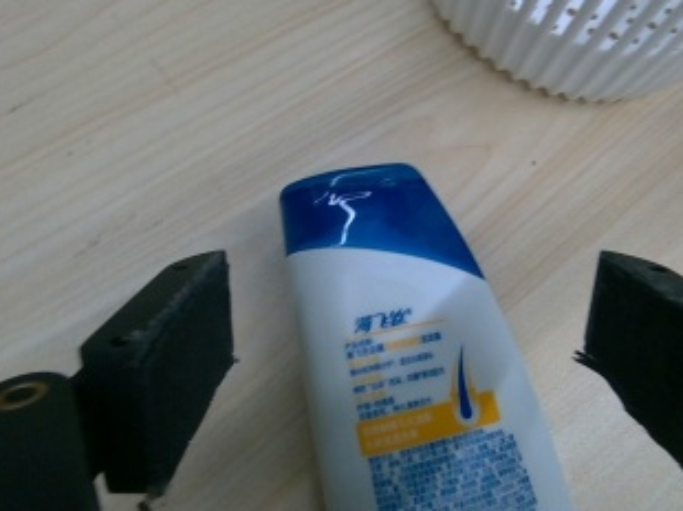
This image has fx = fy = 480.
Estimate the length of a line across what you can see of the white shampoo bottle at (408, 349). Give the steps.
True size: about 5.3 cm
Edge pixels: (306, 373), (508, 327)
Size in pixels = sqrt((508 - 306)^2 + (373 - 327)^2) = 207 px
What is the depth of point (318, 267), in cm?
12.3
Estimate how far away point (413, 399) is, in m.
0.111
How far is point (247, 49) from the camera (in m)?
0.178
